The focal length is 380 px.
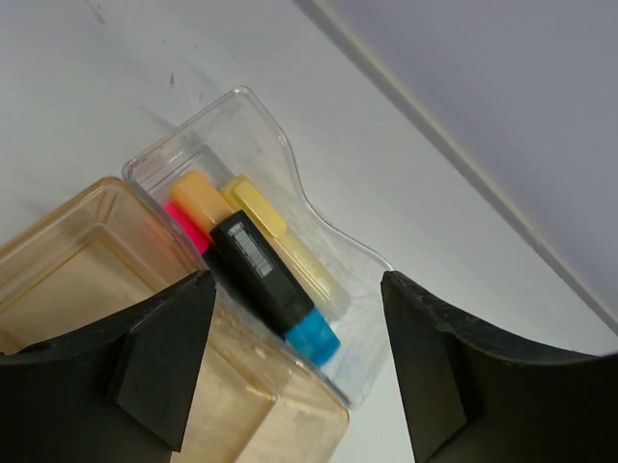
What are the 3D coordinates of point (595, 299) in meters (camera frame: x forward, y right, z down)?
(0.526, 0.399, 0.088)

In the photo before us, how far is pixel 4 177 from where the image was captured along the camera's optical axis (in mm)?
183

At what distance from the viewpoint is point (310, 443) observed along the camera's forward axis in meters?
0.246

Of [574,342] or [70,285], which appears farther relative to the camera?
[574,342]

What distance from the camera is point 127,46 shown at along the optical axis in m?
0.228

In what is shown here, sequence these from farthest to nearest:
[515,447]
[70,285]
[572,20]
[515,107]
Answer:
[515,107] → [572,20] → [70,285] → [515,447]

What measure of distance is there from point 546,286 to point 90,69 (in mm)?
503

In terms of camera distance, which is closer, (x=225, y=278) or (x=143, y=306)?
(x=143, y=306)

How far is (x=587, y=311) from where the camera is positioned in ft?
1.665

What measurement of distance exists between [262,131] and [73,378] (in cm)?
22.9

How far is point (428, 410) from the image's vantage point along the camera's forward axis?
9.6 cm

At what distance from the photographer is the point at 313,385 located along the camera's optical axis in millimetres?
254

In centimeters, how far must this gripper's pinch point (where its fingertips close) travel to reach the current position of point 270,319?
6.9

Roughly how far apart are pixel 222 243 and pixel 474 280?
0.917 ft

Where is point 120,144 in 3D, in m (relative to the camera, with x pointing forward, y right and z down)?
(0.215, -0.110, -0.053)

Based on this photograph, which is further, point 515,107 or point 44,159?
point 515,107

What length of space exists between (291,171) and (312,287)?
3.49 inches

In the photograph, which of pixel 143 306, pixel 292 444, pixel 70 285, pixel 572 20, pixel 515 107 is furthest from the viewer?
pixel 515 107

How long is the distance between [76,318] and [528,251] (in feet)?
1.507

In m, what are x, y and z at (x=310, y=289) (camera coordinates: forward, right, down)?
(0.246, -0.001, 0.034)

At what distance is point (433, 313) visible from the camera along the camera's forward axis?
0.317 ft

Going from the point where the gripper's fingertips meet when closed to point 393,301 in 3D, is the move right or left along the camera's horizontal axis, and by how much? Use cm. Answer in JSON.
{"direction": "right", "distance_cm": 3.5}

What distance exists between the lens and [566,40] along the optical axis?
0.289 m

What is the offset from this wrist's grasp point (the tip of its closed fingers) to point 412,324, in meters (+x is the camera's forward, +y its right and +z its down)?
(-0.040, 0.035, 0.009)

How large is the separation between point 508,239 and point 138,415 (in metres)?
0.433

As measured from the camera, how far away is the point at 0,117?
187 mm

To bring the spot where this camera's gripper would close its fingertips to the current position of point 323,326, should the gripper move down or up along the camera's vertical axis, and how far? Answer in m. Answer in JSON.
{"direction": "down", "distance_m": 0.037}
